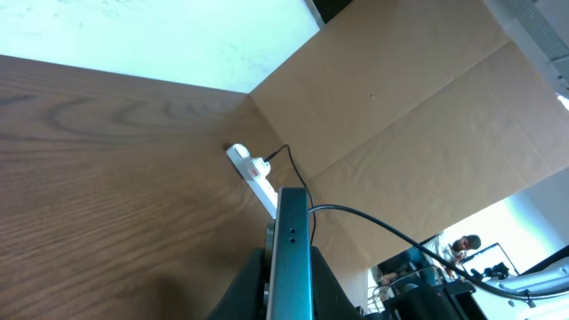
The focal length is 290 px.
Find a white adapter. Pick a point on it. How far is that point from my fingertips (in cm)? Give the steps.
Where the fingertips would meet: at (283, 262), depth ≈ 9.5 cm
White adapter: at (253, 169), depth ≈ 68.4 cm
Forward = object depth - fingertip depth = 68.4 - 9.5 = 58.9 cm
Right of the fingertips ≈ -7.7 cm
Down from the fingertips ≈ -1.3 cm
Straight-line distance = √(forward² + right² + down²) = √(58.9² + (-7.7)² + (-1.3)²) = 59.4 cm
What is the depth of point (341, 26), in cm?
97.8
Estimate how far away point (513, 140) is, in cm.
86.3
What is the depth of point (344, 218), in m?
1.089
